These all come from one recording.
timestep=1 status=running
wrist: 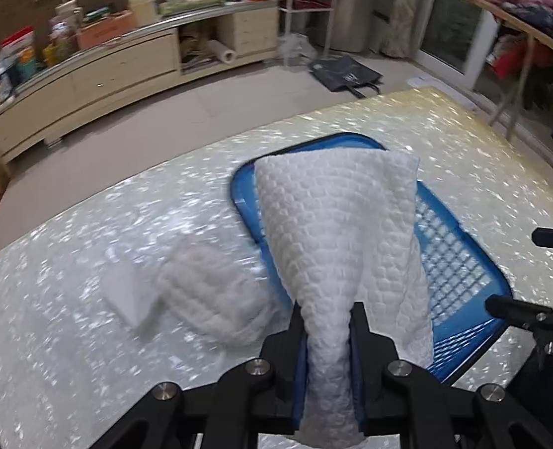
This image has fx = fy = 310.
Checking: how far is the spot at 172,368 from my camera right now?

About 30.3 centimetres

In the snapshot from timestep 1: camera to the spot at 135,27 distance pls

About 111.6 centimetres

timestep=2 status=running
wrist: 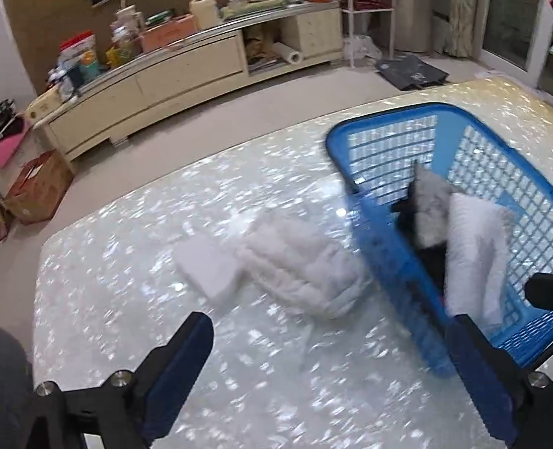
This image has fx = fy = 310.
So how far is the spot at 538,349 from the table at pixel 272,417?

About 23.2 centimetres

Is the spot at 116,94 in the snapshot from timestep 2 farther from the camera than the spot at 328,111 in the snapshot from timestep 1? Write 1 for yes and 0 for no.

1

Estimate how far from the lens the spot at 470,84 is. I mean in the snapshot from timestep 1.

About 155.1 centimetres

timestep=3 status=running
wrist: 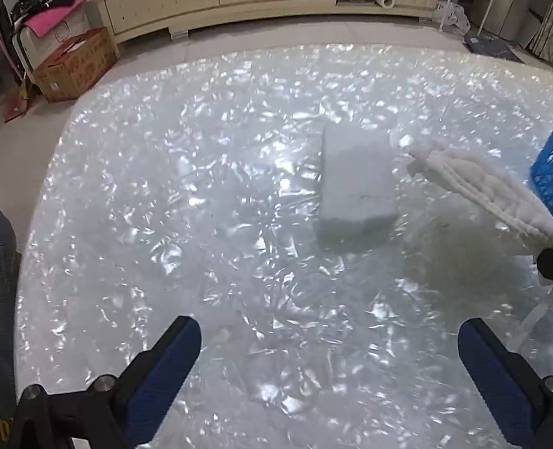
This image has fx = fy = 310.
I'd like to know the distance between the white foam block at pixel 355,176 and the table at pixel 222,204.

About 10.4 centimetres

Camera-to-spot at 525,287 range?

About 17.9 centimetres

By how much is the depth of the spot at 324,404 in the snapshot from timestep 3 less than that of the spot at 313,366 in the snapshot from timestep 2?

11.1 centimetres

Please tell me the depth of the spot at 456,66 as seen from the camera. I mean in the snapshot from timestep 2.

About 152.0 centimetres

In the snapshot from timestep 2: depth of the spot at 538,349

About 11.8 centimetres

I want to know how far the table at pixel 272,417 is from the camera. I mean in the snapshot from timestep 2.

About 24.7 centimetres

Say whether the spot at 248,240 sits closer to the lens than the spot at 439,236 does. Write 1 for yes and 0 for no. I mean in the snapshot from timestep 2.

0

